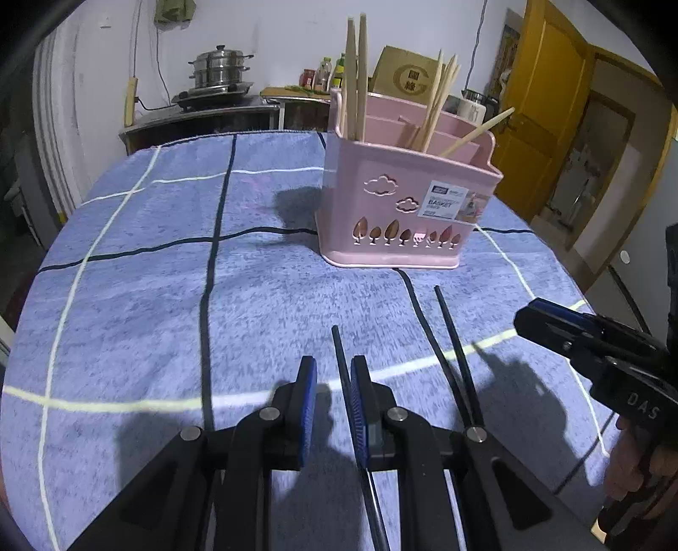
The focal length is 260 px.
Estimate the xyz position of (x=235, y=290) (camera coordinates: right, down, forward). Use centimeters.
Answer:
(-7.6, -0.4, 18.7)

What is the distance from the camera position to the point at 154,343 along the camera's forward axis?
14.7 centimetres

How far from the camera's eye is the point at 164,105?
90.2cm

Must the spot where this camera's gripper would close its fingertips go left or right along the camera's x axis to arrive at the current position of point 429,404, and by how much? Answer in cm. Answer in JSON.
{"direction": "right", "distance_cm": 6.2}

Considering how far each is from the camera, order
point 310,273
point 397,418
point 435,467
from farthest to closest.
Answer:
point 310,273
point 397,418
point 435,467

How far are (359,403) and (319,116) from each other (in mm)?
1459

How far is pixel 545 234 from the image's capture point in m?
2.143

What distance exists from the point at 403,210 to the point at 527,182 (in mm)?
1854

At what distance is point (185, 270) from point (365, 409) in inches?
7.30

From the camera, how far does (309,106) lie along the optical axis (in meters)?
1.084

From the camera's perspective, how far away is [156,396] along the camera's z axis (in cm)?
12.6

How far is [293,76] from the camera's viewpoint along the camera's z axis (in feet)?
3.387

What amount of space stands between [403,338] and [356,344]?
0.036 m

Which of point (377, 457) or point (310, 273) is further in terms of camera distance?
point (310, 273)

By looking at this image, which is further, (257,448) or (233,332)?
(233,332)

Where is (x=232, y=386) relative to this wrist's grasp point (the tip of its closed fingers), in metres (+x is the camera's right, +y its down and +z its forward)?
(-0.062, 0.020, 0.012)

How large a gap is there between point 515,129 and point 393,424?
1.712 metres

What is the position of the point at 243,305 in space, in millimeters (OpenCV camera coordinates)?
(-67, 6, 180)

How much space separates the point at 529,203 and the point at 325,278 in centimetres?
206.5

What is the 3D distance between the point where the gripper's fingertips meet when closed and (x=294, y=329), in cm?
5.4

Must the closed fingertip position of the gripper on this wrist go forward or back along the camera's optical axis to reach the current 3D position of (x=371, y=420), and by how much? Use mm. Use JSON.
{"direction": "back", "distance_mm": 55}

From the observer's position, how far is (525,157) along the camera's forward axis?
1.156 m

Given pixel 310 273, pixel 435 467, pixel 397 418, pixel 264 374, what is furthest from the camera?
pixel 310 273

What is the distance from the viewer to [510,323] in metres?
0.211

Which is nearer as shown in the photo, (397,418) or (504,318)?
(397,418)

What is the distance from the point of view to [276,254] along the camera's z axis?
0.219 meters

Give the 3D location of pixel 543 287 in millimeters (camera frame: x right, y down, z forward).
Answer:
(270, -12, 259)
